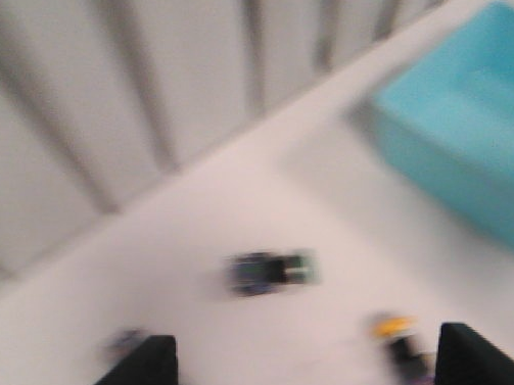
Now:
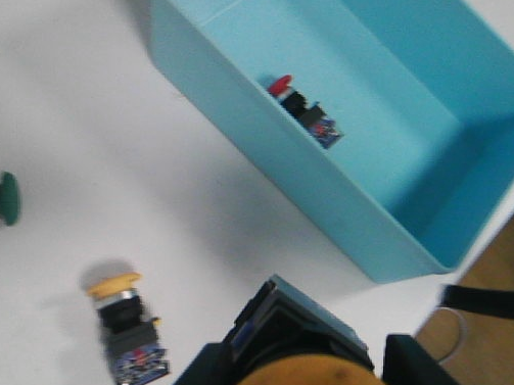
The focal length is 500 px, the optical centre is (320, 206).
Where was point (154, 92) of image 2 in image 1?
[389, 183]
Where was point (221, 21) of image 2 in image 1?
[430, 121]
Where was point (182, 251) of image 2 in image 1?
[432, 302]
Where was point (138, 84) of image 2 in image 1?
[377, 179]
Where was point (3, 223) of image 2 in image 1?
[303, 289]
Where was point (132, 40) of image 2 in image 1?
[368, 149]
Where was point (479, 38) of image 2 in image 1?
out of view
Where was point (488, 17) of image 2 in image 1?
out of view
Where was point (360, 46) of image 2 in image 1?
out of view
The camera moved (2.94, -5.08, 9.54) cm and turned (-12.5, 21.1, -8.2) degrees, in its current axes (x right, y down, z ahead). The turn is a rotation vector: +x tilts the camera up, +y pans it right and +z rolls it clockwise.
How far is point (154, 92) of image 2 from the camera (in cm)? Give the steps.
In image 1: (389, 183)
Lens distortion: small
With the camera's turn undone = (389, 183) rotated by (12.5, -21.1, 8.2) degrees = (212, 66)
Disparity in x = 212 - 154 = 58 px
Pixels from centre = 212 - 320 = -108 px
Depth = (focal length × move right - pixels from centre × move ahead) / disparity = (500 × 2.94 - (-108) × 9.54) / 58 = (1470 - (-1030.32)) / 58 = 2500.32 / 58 = 43.1 cm
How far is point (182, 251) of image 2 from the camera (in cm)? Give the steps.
In image 1: (432, 302)
Lens distortion: small
With the camera's turn undone = (432, 302) rotated by (12.5, -21.1, 8.2) degrees = (238, 192)
Disparity in y = 192 - 251 = -59 px
Pixels from centre = 192 - 206 = -14 px
Depth = (focal length × move down - pixels from centre × move ahead) / disparity = (500 × (-5.08) - (-14) × 9.54) / (-59) = (-2540 - (-133.56)) / (-59) = -2406.44 / (-59) = 40.8 cm
